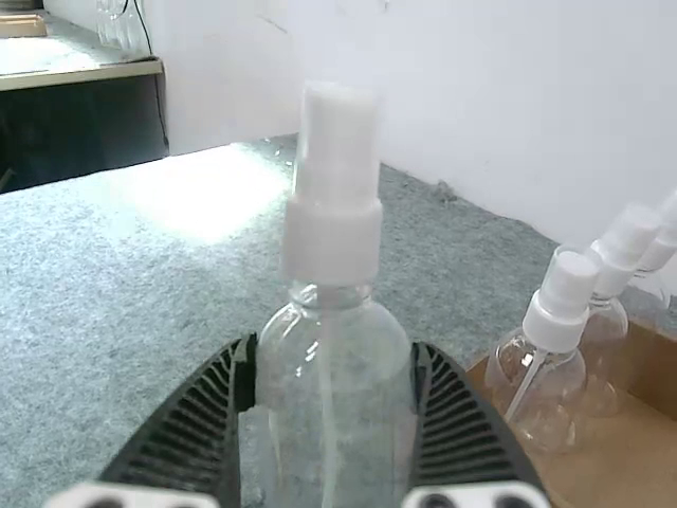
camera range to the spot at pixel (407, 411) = 4.8 in
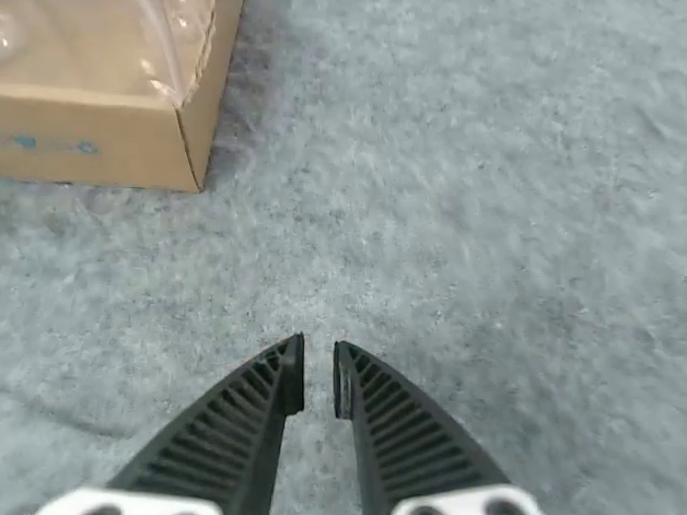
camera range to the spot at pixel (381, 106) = 10.3 in
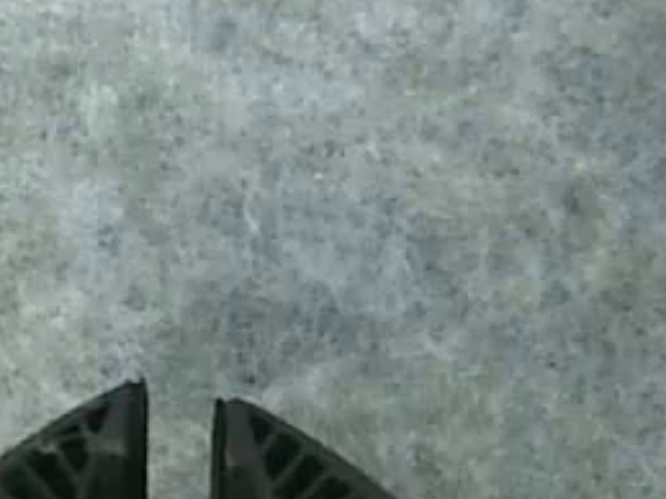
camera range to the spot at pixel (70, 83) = 6.2 in
